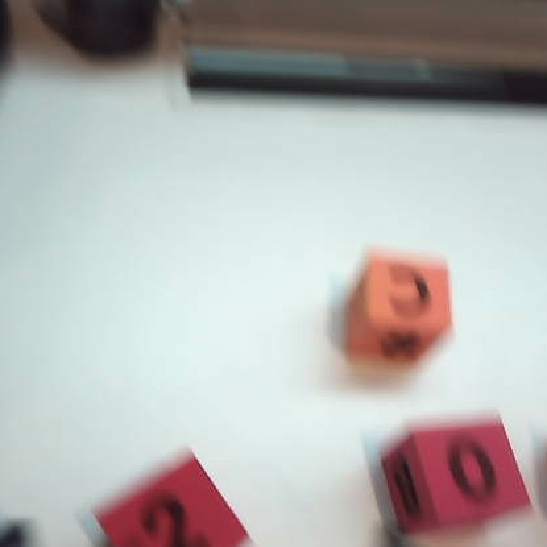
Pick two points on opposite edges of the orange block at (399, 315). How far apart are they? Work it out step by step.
Real span ≈ 6.4 cm
Opposite edges: (395, 360), (405, 256)
Span in the image = √((405 − 395)² + (360 − 256)²) = 104 px
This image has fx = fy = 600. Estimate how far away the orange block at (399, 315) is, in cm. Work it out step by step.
Depth = focal length × real span ÷ span in the image = 600 × 6.4 ÷ 104 = 36.9 cm
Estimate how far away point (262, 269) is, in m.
0.41
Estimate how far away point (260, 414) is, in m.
0.35
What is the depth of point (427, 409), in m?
0.37
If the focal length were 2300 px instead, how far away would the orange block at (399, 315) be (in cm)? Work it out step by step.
Depth = focal length × real span ÷ span in the image = 2300 × 6.4 ÷ 104 = 141.5 cm
